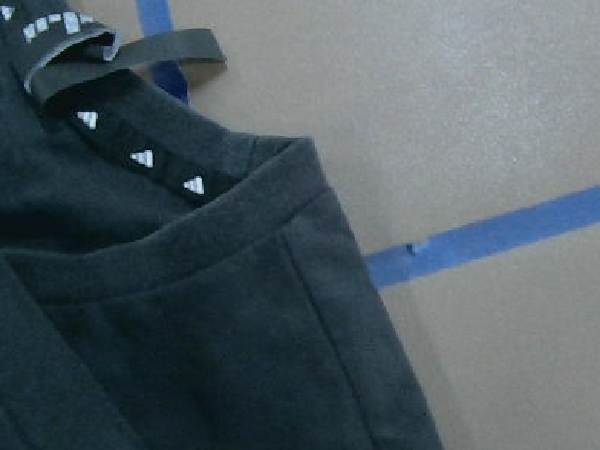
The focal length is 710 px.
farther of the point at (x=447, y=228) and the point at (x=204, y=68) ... The point at (x=204, y=68).
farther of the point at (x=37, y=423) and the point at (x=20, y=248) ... The point at (x=20, y=248).
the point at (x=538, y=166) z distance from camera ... 7.6 inches.
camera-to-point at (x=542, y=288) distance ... 7.1 inches.
